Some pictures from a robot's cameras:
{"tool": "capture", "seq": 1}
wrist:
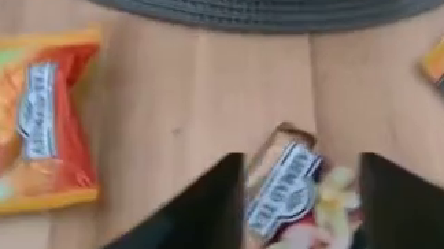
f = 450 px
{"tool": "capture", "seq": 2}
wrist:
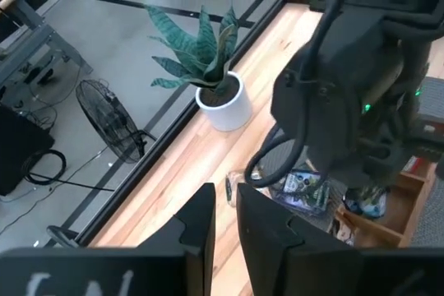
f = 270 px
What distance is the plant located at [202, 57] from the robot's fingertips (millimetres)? About 370 mm.
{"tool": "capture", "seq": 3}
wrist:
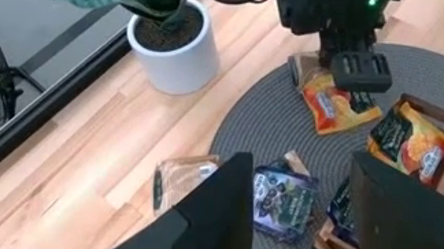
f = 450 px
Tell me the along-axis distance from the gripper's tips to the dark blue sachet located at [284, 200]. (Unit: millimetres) About 278 mm.
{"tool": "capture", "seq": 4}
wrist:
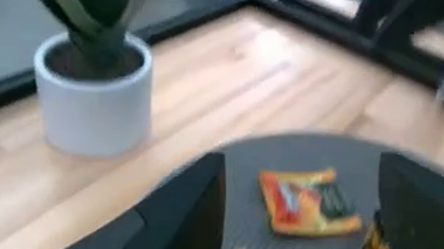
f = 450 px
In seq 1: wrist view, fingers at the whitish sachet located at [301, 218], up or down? Down.
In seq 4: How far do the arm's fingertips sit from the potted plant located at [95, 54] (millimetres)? About 292 mm.
